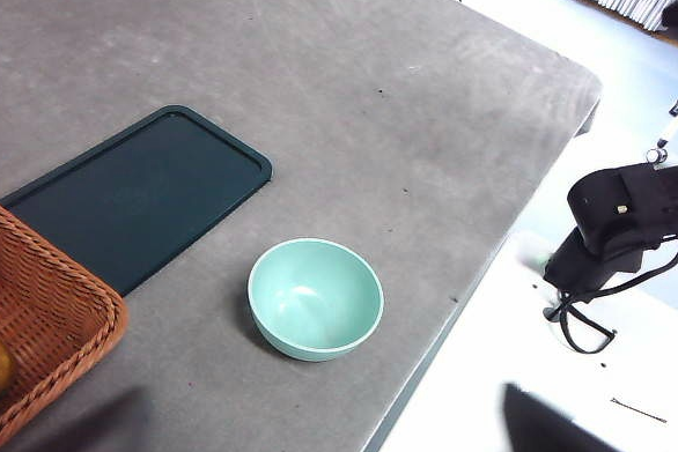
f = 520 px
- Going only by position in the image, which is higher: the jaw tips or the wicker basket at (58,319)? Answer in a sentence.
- The wicker basket at (58,319) is higher in the image.
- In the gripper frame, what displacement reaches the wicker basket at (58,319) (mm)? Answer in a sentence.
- Move 224 millimeters to the left, 121 millimeters down and 294 millimeters forward.
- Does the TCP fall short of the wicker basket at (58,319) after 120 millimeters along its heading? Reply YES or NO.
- YES
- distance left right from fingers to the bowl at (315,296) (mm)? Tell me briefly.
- Close to 11 millimeters to the left.
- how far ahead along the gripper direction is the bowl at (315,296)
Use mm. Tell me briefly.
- Around 370 millimeters to go.
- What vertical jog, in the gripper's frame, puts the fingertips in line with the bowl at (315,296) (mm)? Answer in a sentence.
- The up/down move of the end effector in its own frame that lines it up with the bowl at (315,296) is 133 millimeters down.
